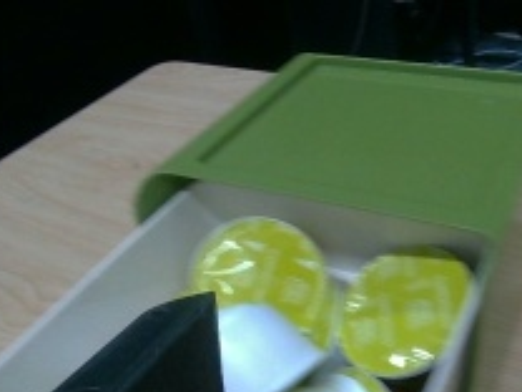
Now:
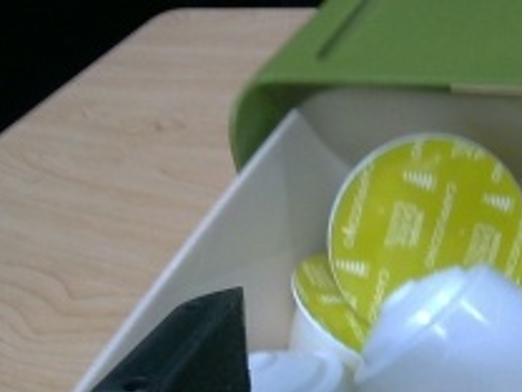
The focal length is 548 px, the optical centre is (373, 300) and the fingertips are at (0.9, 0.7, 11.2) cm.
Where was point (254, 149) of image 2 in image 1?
[152, 213]
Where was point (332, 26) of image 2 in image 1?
[212, 140]
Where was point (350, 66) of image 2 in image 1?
[216, 170]
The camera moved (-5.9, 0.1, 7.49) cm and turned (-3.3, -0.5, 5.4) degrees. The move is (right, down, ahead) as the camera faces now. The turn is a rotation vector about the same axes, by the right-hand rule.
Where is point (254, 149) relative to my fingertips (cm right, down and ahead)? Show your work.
Match in image 1: (152, 213)
Lens distortion: small
Corrected for the turn = (152, 213) rotated by (3.3, 0.5, -5.4) degrees = (147, 202)
Shift in x = 147 − 254 = -107 px
Pixels from centre = 147 − 373 = -226 px
Depth = (focal length × move right − pixels from centre × move ahead) ÷ shift = (548 × (-5.9) − (-226) × 7.49) ÷ (-107) = (-3233.2 − (-1692.74)) ÷ (-107) = -1540.46 ÷ (-107) = 14.4 cm
Right of the camera = (x − centre x) × depth ÷ focal length = (254 − 373) × 14.4 ÷ 548 = -3.1 cm
Down from the camera = (y − centre y) × depth ÷ focal length = (149 − 300) × 14.4 ÷ 548 = -4.0 cm
Offset = (right, down, depth) − fingertips = (-3.1, -4.0, 14.4) − (0.9, 0.7, 11.2) = (-4.0, -4.7, 3.2) cm
Between the fingers? no
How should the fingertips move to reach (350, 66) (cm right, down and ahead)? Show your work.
Match in image 1: (216, 170)
Lens distortion: small
Corrected for the turn = (216, 170) rotated by (3.3, 0.5, -5.4) degrees = (206, 152)
Shift in x = 206 − 350 = -144 px
Pixels from centre = 206 − 373 = -167 px
Depth = (focal length × move right − pixels from centre × move ahead) ÷ shift = (548 × (-5.9) − (-167) × 7.49) ÷ (-144) = (-3233.2 − (-1250.83)) ÷ (-144) = -1982.37 ÷ (-144) = 13.8 cm
Right of the camera = (x − centre x) × depth ÷ focal length = (350 − 373) × 13.8 ÷ 548 = -0.6 cm
Down from the camera = (y − centre y) × depth ÷ focal length = (66 − 300) × 13.8 ÷ 548 = -5.9 cm
Offset = (right, down, depth) − fingertips = (-0.6, -5.9, 13.8) − (0.9, 0.7, 11.2) = (-1.5, -6.6, 2.6) cm
Between the fingers? no
